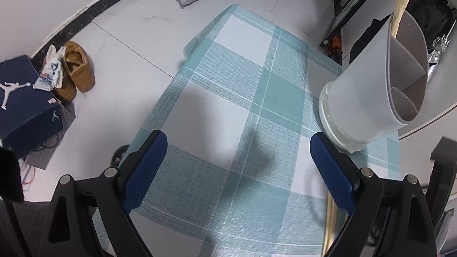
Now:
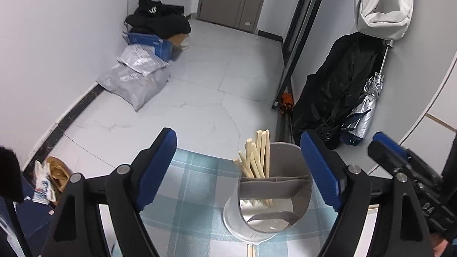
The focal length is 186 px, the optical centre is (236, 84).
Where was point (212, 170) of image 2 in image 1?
[302, 51]
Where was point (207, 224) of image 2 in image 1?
[297, 111]
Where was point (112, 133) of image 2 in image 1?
[150, 23]
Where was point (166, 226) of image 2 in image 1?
[242, 101]
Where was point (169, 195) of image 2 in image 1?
[252, 60]
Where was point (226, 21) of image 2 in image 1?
out of view
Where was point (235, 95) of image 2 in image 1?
[286, 21]
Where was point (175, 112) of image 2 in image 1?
hidden
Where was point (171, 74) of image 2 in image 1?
out of view
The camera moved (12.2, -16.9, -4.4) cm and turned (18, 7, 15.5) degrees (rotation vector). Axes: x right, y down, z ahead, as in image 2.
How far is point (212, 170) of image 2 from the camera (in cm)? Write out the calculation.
Same point in image 1: (302, 51)
Lens distortion: too large to triangulate
Depth ≈ 36.6 cm
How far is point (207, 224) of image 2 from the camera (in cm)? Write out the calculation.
Same point in image 1: (297, 111)
Lens distortion: too large to triangulate
Depth ≈ 26.3 cm
